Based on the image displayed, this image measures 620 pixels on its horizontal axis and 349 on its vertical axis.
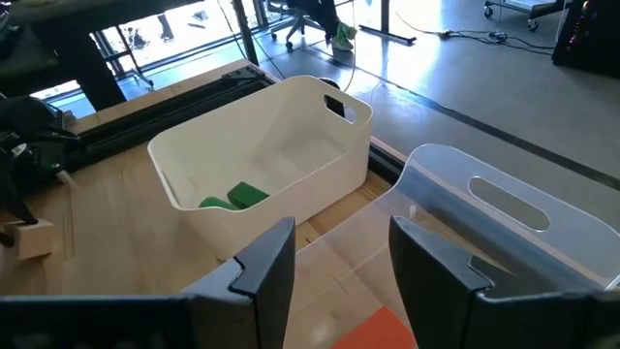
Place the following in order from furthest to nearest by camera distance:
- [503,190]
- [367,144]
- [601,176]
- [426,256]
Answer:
[601,176] > [367,144] > [503,190] > [426,256]

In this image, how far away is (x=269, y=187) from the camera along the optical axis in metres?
0.36

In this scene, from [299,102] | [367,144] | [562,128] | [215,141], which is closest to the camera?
[367,144]

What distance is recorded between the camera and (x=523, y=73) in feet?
7.03

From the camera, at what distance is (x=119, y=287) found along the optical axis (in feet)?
0.93

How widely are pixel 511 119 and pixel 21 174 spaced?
6.689ft

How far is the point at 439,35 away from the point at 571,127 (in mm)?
1595

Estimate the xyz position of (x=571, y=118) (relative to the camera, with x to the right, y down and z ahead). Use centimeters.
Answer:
(138.9, -30.8, 170.1)

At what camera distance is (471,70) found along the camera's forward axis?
2.28 metres

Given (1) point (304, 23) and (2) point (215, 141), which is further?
(1) point (304, 23)

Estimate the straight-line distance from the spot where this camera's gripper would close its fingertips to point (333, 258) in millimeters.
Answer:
176

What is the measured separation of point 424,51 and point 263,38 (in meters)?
1.69

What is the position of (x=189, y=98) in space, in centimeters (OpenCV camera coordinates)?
(-21.1, -12.8, 52.1)

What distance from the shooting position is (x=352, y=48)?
285.1 cm

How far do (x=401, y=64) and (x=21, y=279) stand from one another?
8.555 feet

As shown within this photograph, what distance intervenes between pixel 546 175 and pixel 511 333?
5.588ft

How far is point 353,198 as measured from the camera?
0.33 m

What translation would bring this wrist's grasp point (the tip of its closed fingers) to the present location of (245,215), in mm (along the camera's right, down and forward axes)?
(-68, 14, 147)

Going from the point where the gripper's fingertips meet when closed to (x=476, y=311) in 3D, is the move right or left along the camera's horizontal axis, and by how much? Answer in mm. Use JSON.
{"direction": "right", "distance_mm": 19}

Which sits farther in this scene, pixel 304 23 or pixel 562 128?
pixel 304 23

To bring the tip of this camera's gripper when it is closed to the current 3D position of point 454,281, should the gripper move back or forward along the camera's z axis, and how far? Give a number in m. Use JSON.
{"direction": "back", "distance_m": 0.044}

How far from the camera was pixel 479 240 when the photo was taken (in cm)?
26.2

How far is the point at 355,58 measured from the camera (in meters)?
2.72

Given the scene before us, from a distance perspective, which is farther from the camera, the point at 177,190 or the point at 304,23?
the point at 304,23

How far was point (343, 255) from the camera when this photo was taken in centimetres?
27.8

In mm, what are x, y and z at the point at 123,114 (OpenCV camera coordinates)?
(-337, -105, 546)

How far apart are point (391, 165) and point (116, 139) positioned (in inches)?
15.56
